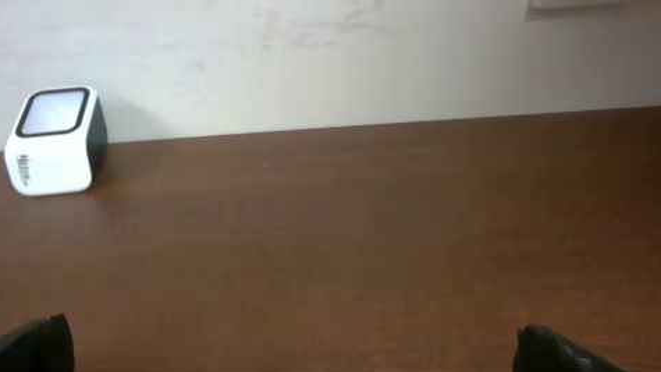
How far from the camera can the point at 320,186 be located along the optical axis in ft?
1.626

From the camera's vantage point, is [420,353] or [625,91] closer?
[420,353]

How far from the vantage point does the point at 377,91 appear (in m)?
0.613

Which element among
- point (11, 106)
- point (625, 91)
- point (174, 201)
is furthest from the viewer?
point (625, 91)

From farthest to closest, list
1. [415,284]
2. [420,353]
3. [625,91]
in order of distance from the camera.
[625,91], [415,284], [420,353]

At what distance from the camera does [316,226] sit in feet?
1.409

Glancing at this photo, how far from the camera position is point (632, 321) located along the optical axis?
332 mm

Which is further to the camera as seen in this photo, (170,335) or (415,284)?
(415,284)

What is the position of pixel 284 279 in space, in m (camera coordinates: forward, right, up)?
(0.366, -0.038, -0.076)

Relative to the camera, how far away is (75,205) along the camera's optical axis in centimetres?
46.6

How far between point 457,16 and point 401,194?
25.1 cm

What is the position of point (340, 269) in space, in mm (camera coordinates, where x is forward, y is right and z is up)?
(377, 7, -69)

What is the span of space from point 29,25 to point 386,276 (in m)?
0.515

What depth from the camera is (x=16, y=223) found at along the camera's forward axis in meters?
0.437

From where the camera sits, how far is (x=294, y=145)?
587 millimetres

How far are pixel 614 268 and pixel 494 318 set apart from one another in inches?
4.77

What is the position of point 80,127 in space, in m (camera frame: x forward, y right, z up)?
(0.483, -0.284, 0.066)

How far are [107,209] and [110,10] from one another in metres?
0.248

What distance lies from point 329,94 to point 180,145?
213mm

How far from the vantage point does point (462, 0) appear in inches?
22.19

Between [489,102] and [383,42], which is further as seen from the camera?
[489,102]

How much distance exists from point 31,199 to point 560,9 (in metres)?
0.670

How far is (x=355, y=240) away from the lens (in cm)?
41.2
